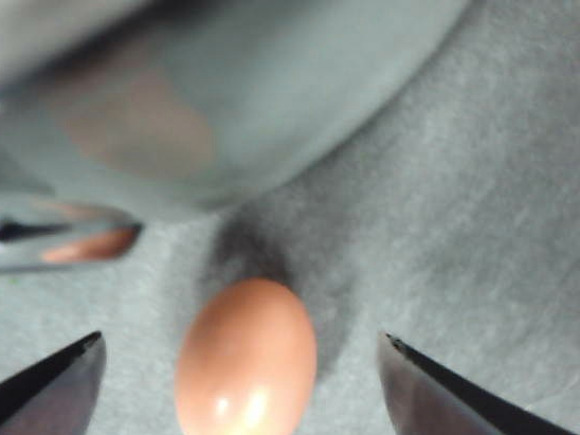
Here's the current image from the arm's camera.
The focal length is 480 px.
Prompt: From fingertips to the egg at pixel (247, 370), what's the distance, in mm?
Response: 8 millimeters

